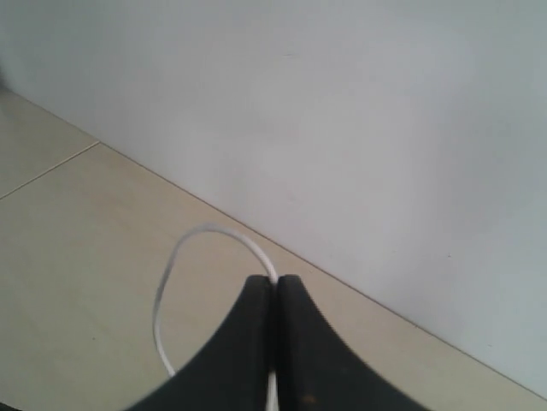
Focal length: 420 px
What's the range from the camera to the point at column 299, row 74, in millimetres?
about 515 mm
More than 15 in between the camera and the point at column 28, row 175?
yes
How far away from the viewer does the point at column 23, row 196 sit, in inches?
about 33.6 in
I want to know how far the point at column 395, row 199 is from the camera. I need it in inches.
about 21.0 in
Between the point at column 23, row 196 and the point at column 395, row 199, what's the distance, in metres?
about 0.730 m
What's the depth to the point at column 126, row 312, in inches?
about 26.0 in
